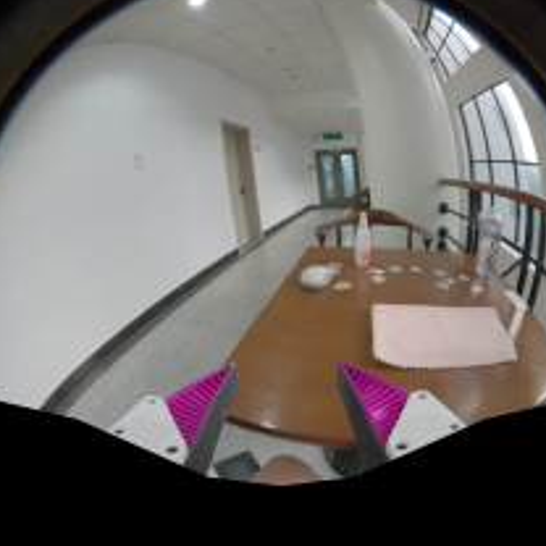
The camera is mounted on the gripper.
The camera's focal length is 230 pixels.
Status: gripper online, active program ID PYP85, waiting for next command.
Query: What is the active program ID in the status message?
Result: PYP85
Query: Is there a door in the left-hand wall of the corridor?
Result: Yes, there is a door in the left-hand wall.
Query: Camera-to-pale pink towel located at (439, 332) range?
Result: 0.308 m
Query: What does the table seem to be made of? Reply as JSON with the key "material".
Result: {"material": "wood"}
Query: What's the range from the camera to the spot at pixel (392, 182)?
Result: 1.475 m
Query: Which object lies further away from the lens, the spot at pixel (402, 221) or the brown wooden table located at (316, 339)?
Result: the spot at pixel (402, 221)
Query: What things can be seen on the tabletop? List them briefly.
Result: Pink cloth, two bottles, whitish rounded object, small flat pieces
Query: the spray bottle located at (363, 237) vs the grey corridor floor located at (185, 313), which is further away
Result: the grey corridor floor
